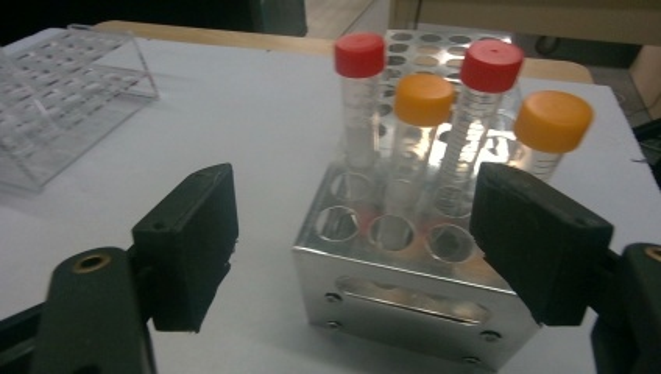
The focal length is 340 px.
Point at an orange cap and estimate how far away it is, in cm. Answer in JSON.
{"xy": [554, 120], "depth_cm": 10.4}
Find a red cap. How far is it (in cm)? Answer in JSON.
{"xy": [359, 47], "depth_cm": 13.1}
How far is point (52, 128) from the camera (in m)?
0.286
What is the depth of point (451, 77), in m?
0.238
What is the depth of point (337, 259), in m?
0.138
